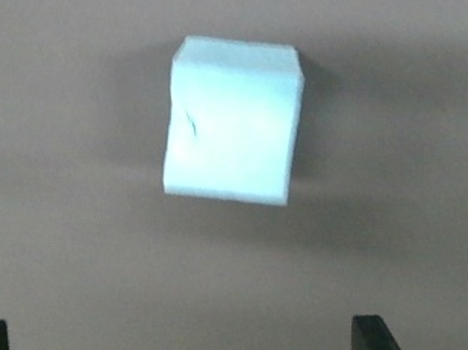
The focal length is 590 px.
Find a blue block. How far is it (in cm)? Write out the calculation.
Pixel: (237, 90)
Endpoints: (171, 114), (295, 126)
Size in the image = sqrt((295 - 171)^2 + (126 - 114)^2) = 125 px
Real size ≈ 5.5 cm
Distance from the camera = focal length * real size / size in the image = 590 * 5.5 / 125 = 26.0 cm
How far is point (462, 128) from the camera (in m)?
0.316
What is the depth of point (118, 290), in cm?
36.3
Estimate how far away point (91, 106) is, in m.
0.326
